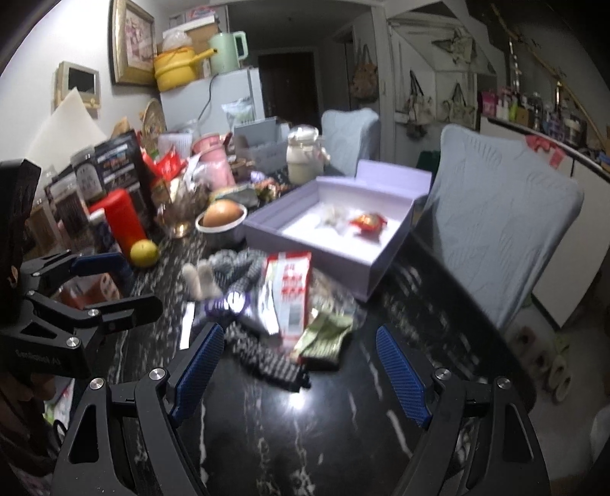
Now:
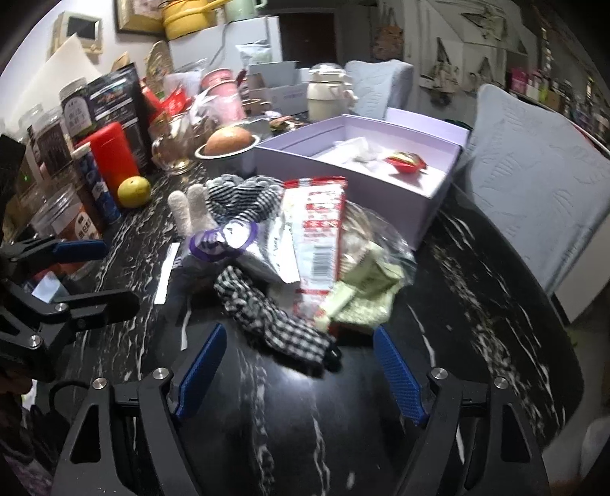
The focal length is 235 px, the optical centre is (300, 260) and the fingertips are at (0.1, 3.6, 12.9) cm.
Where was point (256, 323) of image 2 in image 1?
[253, 359]
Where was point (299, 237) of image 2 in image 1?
[278, 300]
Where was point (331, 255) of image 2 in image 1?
[301, 311]
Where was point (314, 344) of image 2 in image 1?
[290, 370]
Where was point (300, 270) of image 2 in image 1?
[280, 324]
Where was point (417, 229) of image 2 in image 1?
[367, 286]
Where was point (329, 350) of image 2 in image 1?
[300, 374]
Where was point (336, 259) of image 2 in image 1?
[304, 315]
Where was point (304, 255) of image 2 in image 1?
[282, 313]
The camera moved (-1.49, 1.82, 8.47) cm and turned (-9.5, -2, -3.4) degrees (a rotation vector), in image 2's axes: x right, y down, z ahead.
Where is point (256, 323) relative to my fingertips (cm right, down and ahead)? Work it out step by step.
Match in image 1: (253, 359)
Lens distortion: too large to triangulate
Estimated depth ≈ 13.8 cm
Right of the camera ≈ -2.7 cm
Down from the camera ≈ 3.8 cm
From the fingertips = (right, down, depth) - fingertips = (-2.7, 3.8, 13.8) - (0.1, 3.6, 12.9) = (-2.8, 0.2, 0.9) cm
Between the fingers? maybe
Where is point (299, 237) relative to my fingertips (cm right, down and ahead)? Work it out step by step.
Match in image 1: (278, 300)
Lens distortion: small
Without the rotation = (278, 300) rotated by (9.5, 2, 3.4) degrees = (285, 260)
Disparity in y = 260 - 237 = 23 px
Pixels from centre = 260 - 260 = 0 px
Depth = (focal length × move down - pixels from centre × move ahead) / disparity = (235 × 1.82 - 0 × 8.47) / 23 = (427.7 - 0) / 23 = 427.7 / 23 = 18.6 cm
Right of the camera = (x - centre x) × depth / focal length = (299 - 300) × 18.6 / 235 = -0.1 cm
Down from the camera = (y - centre y) × depth / focal length = (237 - 260) × 18.6 / 235 = -1.8 cm
From the fingertips = (right, down, depth) - fingertips = (-0.1, -1.8, 18.6) - (0.1, 3.6, 12.9) = (-0.2, -5.4, 5.7) cm
Between the fingers? no
